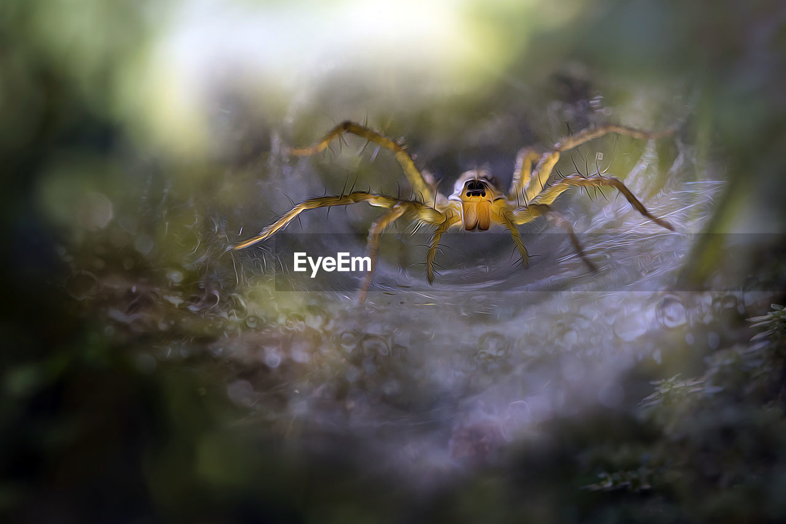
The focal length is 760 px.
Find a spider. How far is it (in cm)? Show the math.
Position in the image: (468, 193)
Edges: (232, 246), (672, 129)
Span in pixels = √((672 − 232)² + (246 − 129)²) = 455 px
Real span ≈ 4.2 cm
Distance from the camera = focal length × real span ÷ span in pixels = 760 × 4.2 ÷ 455 = 7.0 cm
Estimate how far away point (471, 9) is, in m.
0.068
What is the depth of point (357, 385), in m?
0.067
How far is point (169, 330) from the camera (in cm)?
6.8
